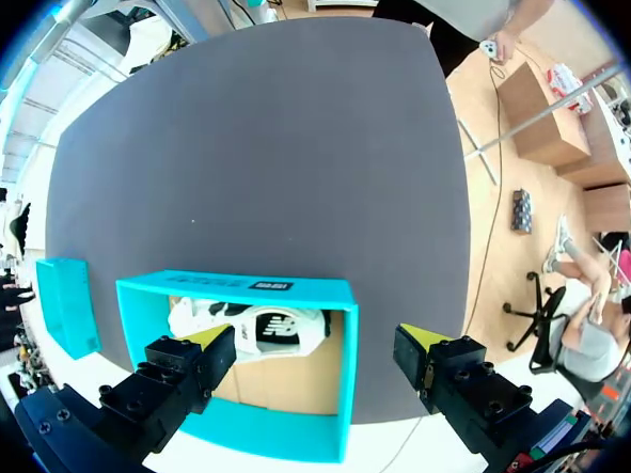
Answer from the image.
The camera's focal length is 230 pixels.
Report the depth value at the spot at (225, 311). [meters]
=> approximately 0.302 meters
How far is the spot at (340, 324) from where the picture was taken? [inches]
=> approximately 14.3 inches
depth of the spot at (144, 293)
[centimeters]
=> approximately 32.0 centimeters
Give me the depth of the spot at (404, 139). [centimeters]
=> approximately 36.1 centimeters
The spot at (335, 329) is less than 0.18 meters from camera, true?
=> no
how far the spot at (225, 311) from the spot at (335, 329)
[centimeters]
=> approximately 18.5 centimeters
